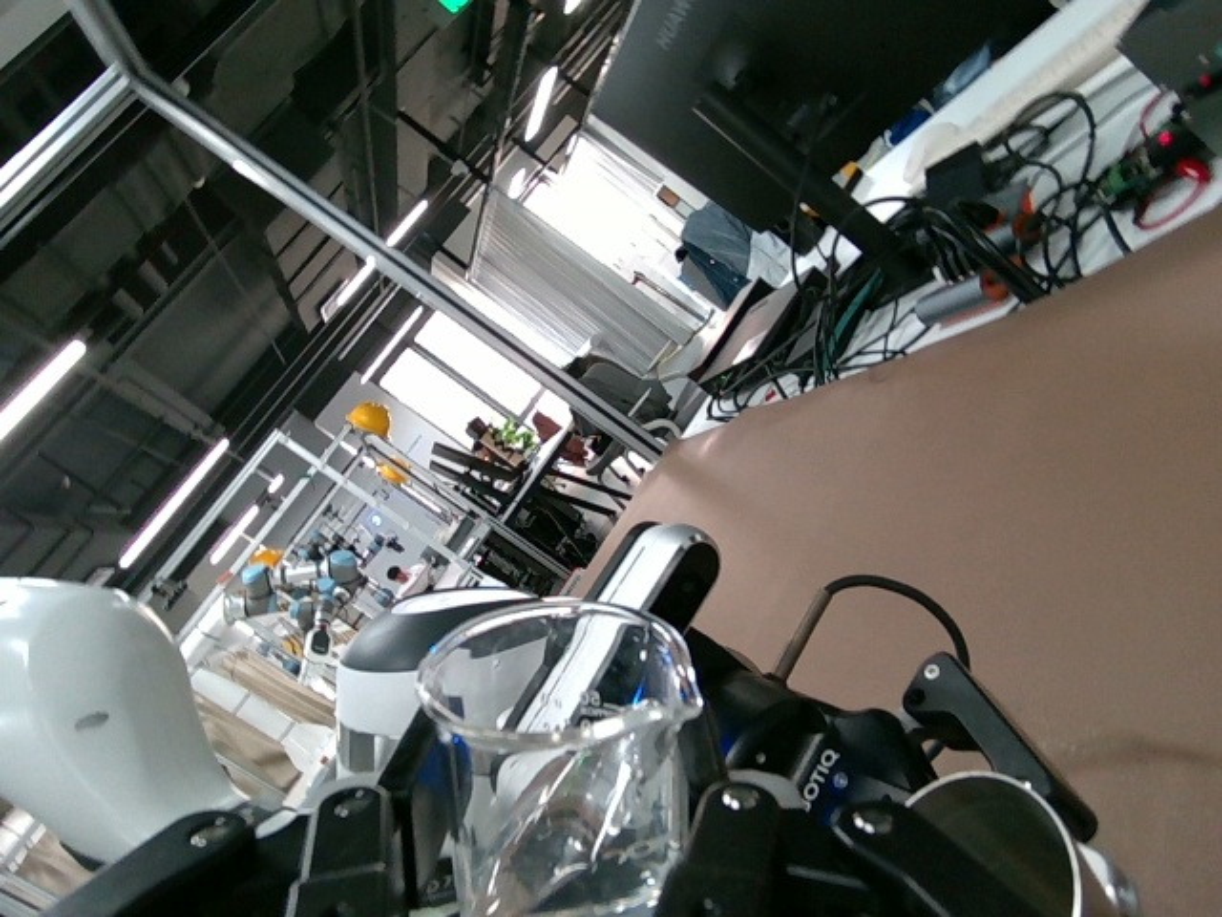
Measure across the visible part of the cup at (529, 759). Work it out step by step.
Actual span: about 4.1 cm
Edge pixels: (449, 759), (678, 759)
Apparent span = 678 - 449 = 229 px
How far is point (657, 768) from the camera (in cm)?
13.1
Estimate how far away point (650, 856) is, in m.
0.133
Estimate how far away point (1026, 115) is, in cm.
86.7
